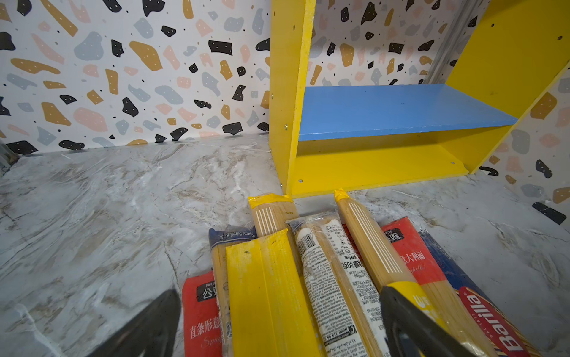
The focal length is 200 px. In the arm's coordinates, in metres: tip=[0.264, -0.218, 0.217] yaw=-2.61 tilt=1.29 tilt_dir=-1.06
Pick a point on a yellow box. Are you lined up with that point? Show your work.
Yellow box: at (264, 284)
Where the gripper would land if lowered straight down: below the picture
Gap right in the picture ≈ -0.006 m
Gap up in the picture ≈ 0.065 m
Picture right, in the arm's axes = (cos(yaw), sin(yaw)) = (cos(-2.61), sin(-2.61)) = (-0.862, -0.507)
Picture up, in the arm's axes = (-sin(yaw), cos(yaw)) = (0.507, -0.862)
Move = gap right × picture right + gap up × picture up = -0.006 × (-0.862, -0.507) + 0.065 × (0.507, -0.862) = (0.038, -0.053) m
Target = tip + move = (0.264, -0.218) + (0.038, -0.053) = (0.302, -0.271) m
Length of the move = √(0.038² + (-0.053)²) = 0.065 m
Lined up (within 0.02 m)? 0.065 ≥ 0.02, so no
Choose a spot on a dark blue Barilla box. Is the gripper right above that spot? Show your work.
Dark blue Barilla box: at (490, 311)
Where the gripper would land if lowered straight down: below the picture
Gap right in the picture ≈ 0.292 m
Gap up in the picture ≈ 0.053 m
Picture right, in the arm's axes = (cos(yaw), sin(yaw)) = (cos(-2.61), sin(-2.61)) = (-0.862, -0.507)
Picture up, in the arm's axes = (-sin(yaw), cos(yaw)) = (0.507, -0.862)
Move = gap right × picture right + gap up × picture up = 0.292 × (-0.862, -0.507) + 0.053 × (0.507, -0.862) = (-0.225, -0.194) m
Target = tip + move = (0.264, -0.218) + (-0.225, -0.194) = (0.039, -0.412) m
Length of the move = √((-0.225)² + (-0.194)²) = 0.297 m
Lined up (within 0.02 m)? 0.297 ≥ 0.02, so no
